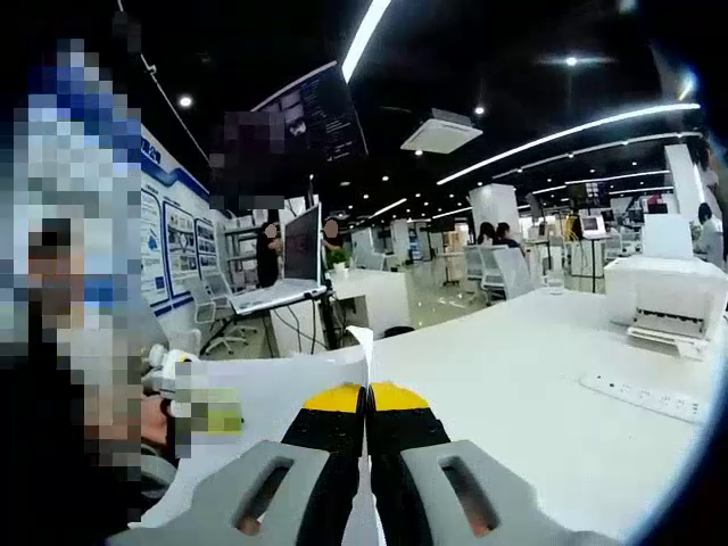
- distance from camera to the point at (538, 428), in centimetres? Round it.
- 19cm
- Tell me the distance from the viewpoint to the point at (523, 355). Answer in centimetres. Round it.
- 37cm
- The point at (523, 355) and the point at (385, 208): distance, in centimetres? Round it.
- 490cm
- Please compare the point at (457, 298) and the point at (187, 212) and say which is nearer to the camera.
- The point at (187, 212)
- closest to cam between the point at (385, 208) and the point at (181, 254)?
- The point at (181, 254)
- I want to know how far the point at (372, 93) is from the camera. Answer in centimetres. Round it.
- 220cm
